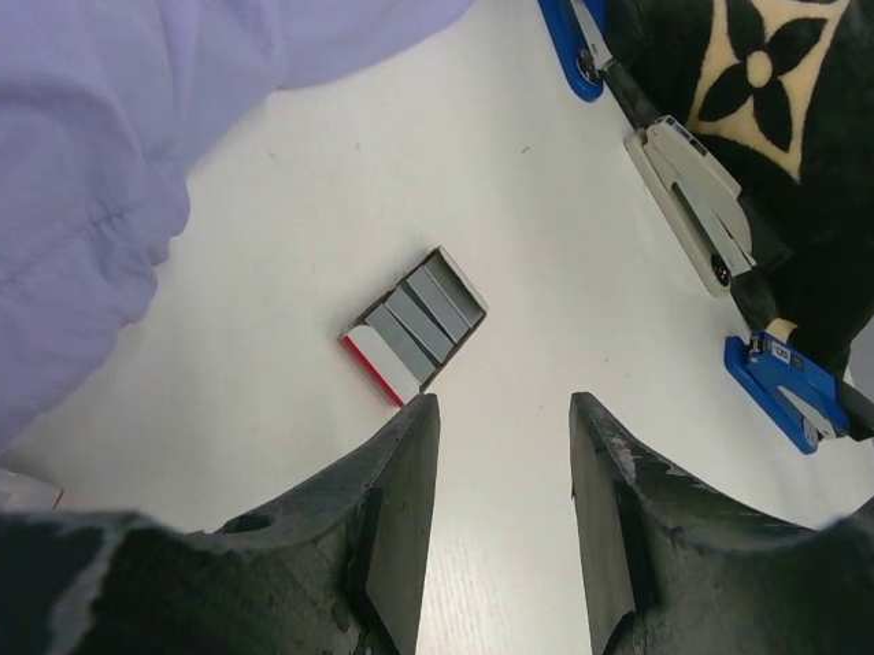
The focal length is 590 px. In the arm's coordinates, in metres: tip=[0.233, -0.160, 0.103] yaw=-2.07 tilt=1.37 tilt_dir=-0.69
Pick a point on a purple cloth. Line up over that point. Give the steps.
Purple cloth: pixel (84, 92)
Where the gripper would land: (321, 465)
Gap right in the image ≈ -0.100 m
Gap up in the image ≈ 0.050 m
Image right, in the arm's axes = (cos(yaw), sin(yaw)) = (cos(-2.07), sin(-2.07)) = (-0.479, -0.878)
Image up, in the arm's axes = (-sin(yaw), cos(yaw)) = (0.878, -0.479)
Move = gap right × image right + gap up × image up = -0.100 × (-0.479, -0.878) + 0.050 × (0.878, -0.479) = (0.092, 0.064) m
Goal = tip + move = (0.233, -0.160) + (0.092, 0.064) = (0.325, -0.096) m
Length of the move = √(0.092² + 0.064²) = 0.112 m
Lined up already (within 0.02 m)? 0.112 ≥ 0.02, so no
